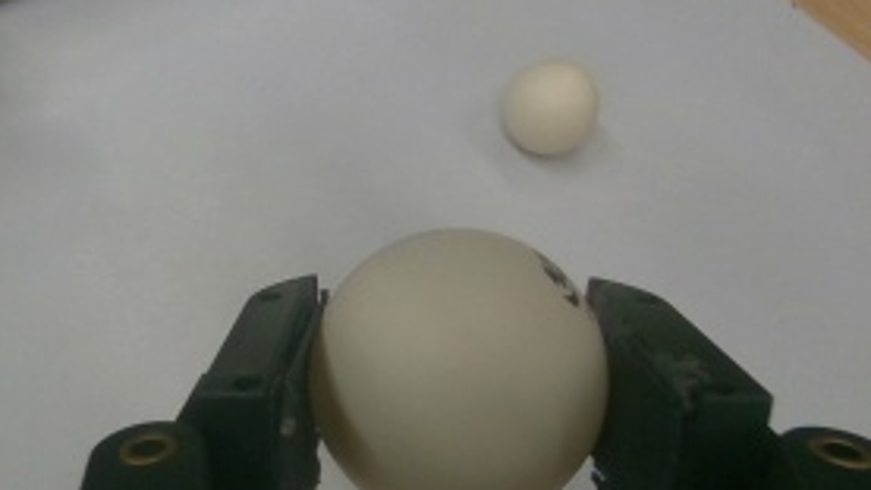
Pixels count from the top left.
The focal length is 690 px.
- From this photo, how wide is the small white ball @ (551, 102)? A rough figure will do. Write numbers in words.
- four centimetres
